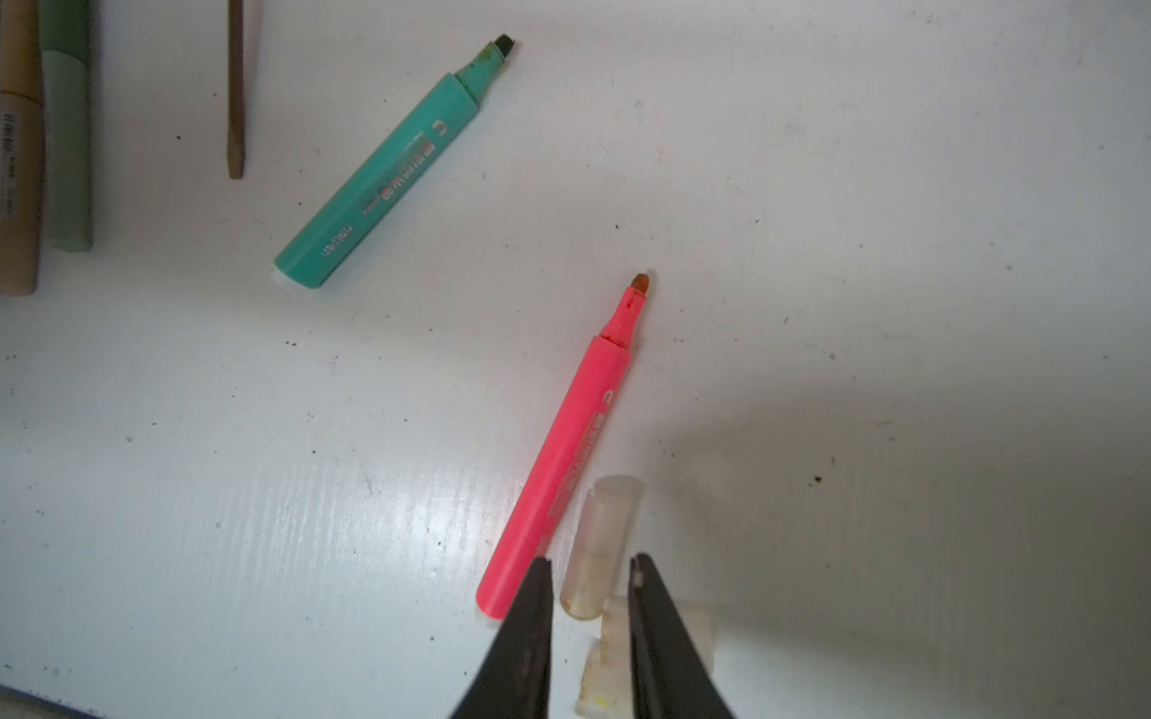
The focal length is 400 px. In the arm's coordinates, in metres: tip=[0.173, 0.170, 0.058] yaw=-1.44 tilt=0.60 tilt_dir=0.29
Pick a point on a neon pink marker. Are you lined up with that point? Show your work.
Neon pink marker: pixel (569, 443)
Going straight down, the gripper lands at: (599, 519)
Error right in the image ≈ -0.009 m
Error up in the image ≈ 0.025 m
Image right, in the arm's axes = (cos(yaw), sin(yaw)) = (cos(-1.44), sin(-1.44)) = (0.130, -0.991)
Image up, in the arm's axes = (-sin(yaw), cos(yaw)) = (0.991, 0.130)
Move = error right · image right + error up · image up = -0.009 · (0.130, -0.991) + 0.025 · (0.991, 0.130) = (0.024, 0.012) m
Goal = tip + move = (0.173, 0.170) + (0.024, 0.012) = (0.197, 0.182) m
Distance to move = √(0.024² + 0.012²) = 0.027 m
Lined up (within 0.02 m)? 0.027 ≥ 0.02, so no
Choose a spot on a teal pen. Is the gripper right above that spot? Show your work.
Teal pen: pixel (433, 123)
Going straight down, the gripper lands at: (599, 519)
Error right in the image ≈ -0.059 m
Error up in the image ≈ 0.133 m
Image right, in the arm's axes = (cos(yaw), sin(yaw)) = (cos(-1.44), sin(-1.44)) = (0.130, -0.991)
Image up, in the arm's axes = (-sin(yaw), cos(yaw)) = (0.991, 0.130)
Move = error right · image right + error up · image up = -0.059 · (0.130, -0.991) + 0.133 · (0.991, 0.130) = (0.124, 0.076) m
Goal = tip + move = (0.173, 0.170) + (0.124, 0.076) = (0.297, 0.246) m
Distance to move = √(0.124² + 0.076²) = 0.145 m
Lined up (within 0.02 m)? 0.145 ≥ 0.02, so no
